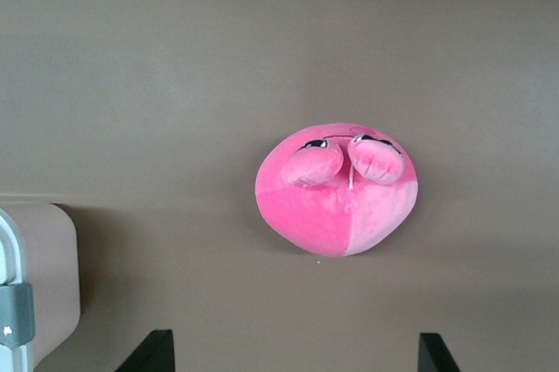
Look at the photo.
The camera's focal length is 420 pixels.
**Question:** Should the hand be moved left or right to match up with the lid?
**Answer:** left

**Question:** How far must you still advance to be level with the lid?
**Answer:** approx. 9.7 inches

